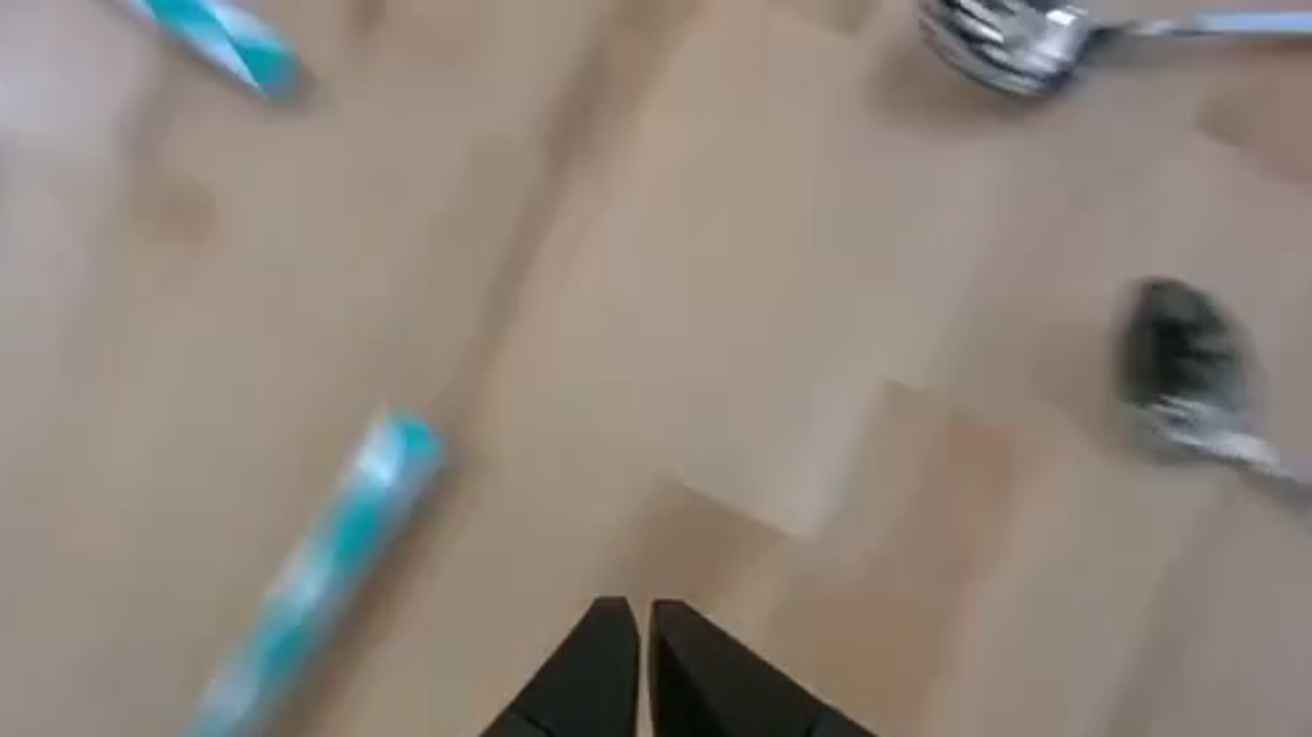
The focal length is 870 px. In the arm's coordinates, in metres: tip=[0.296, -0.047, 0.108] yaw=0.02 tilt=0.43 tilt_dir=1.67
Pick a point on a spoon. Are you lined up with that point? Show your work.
Spoon: pixel (1185, 357)
Going straight down, the gripper lands at: (621, 594)
Offset right in the picture ≈ 0.137 m
Offset up in the picture ≈ 0.057 m
Picture right, in the arm's axes = (cos(yaw), sin(yaw)) = (cos(0.02), sin(0.02)) = (1.000, 0.020)
Picture up, in the arm's axes = (-sin(yaw), cos(yaw)) = (-0.020, 1.000)
Move = offset right × picture right + offset up × picture up = 0.137 × (1.000, 0.020) + 0.057 × (-0.020, 1.000) = (0.136, 0.060) m
Goal = tip + move = (0.296, -0.047) + (0.136, 0.060) = (0.432, 0.013) m
Distance to move = √(0.136² + 0.060²) = 0.149 m
Lined up (within 0.02 m)? 0.149 ≥ 0.02, so no
